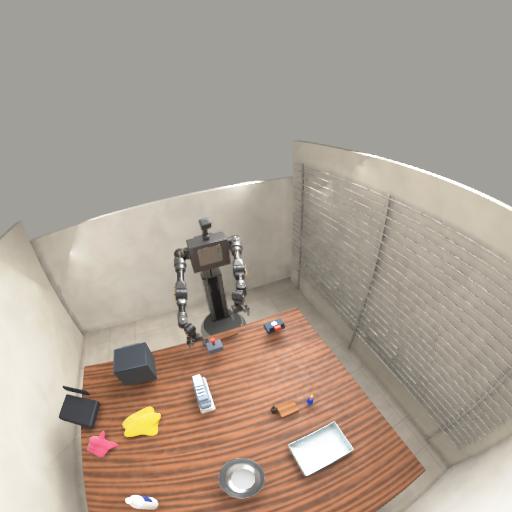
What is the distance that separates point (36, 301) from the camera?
1839mm

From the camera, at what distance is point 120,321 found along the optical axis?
118.44 inches

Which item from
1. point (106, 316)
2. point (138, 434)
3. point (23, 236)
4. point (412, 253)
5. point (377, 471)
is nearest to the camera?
point (377, 471)

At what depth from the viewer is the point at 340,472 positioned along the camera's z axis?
0.950m

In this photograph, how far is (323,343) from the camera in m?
1.838

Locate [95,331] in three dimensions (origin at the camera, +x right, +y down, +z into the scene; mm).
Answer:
(-2384, 1121, 2890)

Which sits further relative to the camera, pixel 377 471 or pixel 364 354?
pixel 364 354

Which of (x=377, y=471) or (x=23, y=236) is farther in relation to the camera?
(x=23, y=236)

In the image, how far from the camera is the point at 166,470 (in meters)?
0.990

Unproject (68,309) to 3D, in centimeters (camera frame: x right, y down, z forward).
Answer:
(-261.4, 74.6, 257.5)

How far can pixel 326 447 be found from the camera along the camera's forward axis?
1110 millimetres

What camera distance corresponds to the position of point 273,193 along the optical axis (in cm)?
300.0

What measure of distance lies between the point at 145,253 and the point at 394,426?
3.362 metres

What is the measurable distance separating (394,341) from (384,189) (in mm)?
1348

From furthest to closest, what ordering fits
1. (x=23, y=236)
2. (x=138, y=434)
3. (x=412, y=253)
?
(x=23, y=236) > (x=412, y=253) > (x=138, y=434)

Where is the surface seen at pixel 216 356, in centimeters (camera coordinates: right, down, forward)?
(-31.7, 80.6, 179.3)

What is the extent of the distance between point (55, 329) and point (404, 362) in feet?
12.408

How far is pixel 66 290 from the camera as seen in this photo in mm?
2454

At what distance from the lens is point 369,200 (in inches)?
71.64

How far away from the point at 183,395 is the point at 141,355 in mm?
422

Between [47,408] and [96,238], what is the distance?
197.2cm

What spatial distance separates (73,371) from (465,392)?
3.997m

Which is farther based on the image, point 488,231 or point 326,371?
point 326,371
